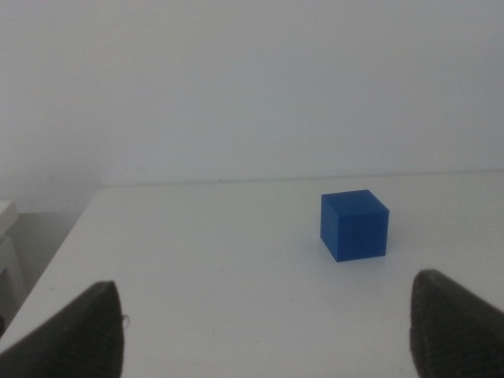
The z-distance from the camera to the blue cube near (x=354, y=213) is 45 centimetres.
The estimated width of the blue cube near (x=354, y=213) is 7 centimetres.
